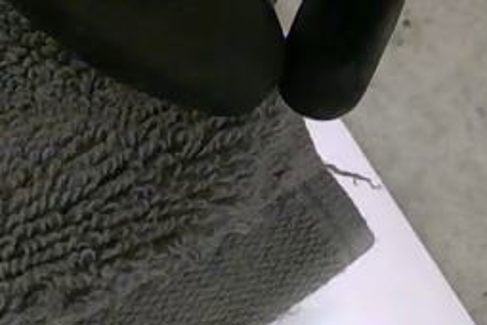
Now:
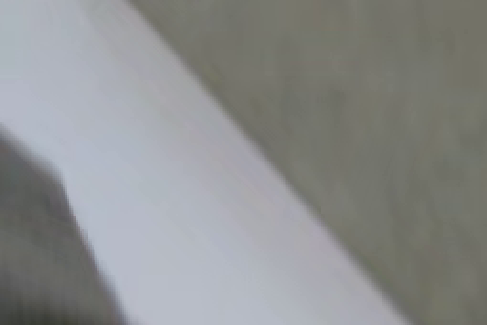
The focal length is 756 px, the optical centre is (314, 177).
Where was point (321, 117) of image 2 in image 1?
out of view
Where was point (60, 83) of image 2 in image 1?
out of view
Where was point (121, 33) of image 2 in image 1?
out of view
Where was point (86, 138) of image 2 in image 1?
out of view
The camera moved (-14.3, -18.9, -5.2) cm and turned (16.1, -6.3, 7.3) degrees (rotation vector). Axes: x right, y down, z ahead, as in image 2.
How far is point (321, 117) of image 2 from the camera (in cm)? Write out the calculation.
Match in image 1: out of view, so can't triangulate
Estimated depth ≈ 76.0 cm
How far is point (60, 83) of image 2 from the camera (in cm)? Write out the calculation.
Match in image 1: out of view, so can't triangulate
Estimated depth ≈ 58.1 cm
